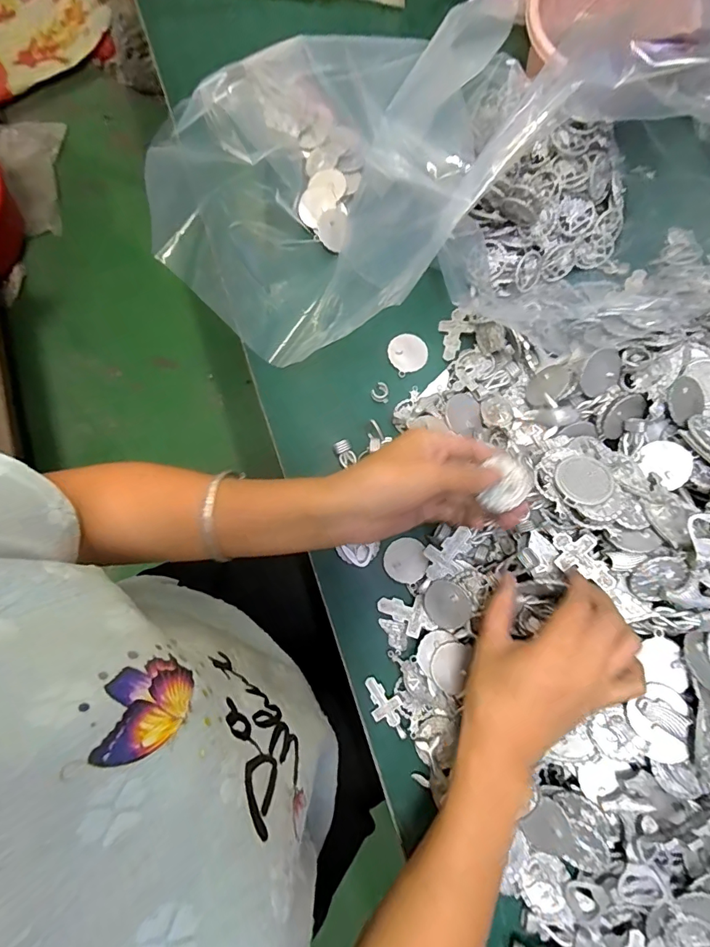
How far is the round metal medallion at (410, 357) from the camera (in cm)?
42.0
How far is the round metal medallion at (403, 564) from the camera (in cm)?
37.4
